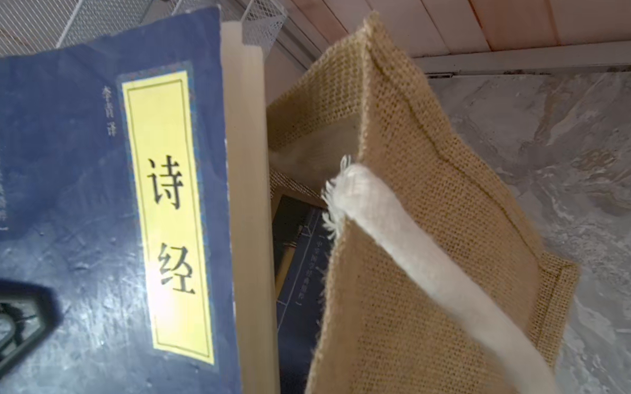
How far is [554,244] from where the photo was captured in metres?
0.267

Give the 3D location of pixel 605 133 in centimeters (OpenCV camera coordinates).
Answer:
(22.0, -4.4, 27.5)

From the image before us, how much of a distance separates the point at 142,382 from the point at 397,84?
5.13 inches

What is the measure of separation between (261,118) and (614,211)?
0.269 m

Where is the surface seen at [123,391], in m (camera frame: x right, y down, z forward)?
(-0.071, 0.068, 0.126)

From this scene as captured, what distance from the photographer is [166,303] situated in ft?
0.382

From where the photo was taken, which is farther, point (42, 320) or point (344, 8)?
point (344, 8)

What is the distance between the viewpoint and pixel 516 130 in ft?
1.069

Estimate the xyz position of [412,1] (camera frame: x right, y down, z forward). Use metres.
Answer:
(0.106, -0.198, 0.405)

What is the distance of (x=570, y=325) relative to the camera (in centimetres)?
24.2

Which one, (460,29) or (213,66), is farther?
(460,29)

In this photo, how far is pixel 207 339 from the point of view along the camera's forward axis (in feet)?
0.368

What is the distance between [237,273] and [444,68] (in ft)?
1.284

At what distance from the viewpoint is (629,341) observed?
0.716 ft

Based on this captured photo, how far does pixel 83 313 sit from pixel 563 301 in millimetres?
286

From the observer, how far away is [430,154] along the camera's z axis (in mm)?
132

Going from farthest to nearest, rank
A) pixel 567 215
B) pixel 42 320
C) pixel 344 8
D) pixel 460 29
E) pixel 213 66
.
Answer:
pixel 344 8
pixel 460 29
pixel 567 215
pixel 42 320
pixel 213 66

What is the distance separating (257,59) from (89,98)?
59mm

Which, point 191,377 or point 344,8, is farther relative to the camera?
point 344,8

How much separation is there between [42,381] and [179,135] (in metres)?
0.111

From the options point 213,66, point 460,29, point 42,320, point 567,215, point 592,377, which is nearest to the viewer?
point 213,66

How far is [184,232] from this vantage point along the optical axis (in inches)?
4.38

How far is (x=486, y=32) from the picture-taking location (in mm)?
385
